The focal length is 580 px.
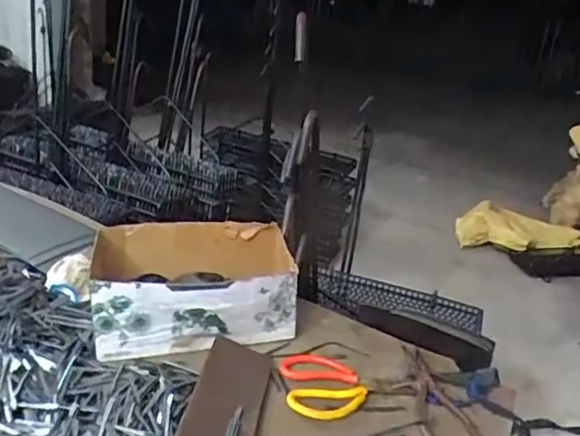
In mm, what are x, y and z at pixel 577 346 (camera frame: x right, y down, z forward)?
(902, 403, 1820)

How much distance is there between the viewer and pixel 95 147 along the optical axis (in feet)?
5.941

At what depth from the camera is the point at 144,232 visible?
92.6cm

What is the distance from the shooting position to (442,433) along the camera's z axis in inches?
27.22

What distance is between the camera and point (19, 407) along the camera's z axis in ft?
2.202

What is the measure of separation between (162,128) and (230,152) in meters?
0.704

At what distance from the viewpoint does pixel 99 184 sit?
1.465 m

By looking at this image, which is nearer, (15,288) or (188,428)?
(188,428)

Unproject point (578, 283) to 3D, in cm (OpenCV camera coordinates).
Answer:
(103.3, 23.2, 207.8)

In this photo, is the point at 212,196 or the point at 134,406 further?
the point at 212,196

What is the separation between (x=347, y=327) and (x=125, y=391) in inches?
13.77

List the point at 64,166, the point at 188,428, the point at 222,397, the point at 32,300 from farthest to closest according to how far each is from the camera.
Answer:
the point at 64,166 > the point at 32,300 > the point at 222,397 > the point at 188,428

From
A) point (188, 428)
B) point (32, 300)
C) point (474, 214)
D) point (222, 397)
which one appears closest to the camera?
point (188, 428)

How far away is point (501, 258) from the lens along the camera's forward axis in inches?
89.40

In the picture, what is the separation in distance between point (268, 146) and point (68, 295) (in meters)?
1.689

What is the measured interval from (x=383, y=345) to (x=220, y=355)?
243mm

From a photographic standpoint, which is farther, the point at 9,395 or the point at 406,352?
the point at 406,352

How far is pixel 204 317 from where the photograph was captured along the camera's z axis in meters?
0.794

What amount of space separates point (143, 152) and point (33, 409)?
116.3cm

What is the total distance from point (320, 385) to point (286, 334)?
0.115 metres

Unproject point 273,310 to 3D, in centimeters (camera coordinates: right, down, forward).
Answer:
(-2.3, 13.0, 81.3)

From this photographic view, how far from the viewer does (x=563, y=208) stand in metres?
2.304

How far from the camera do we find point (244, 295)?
2.589ft
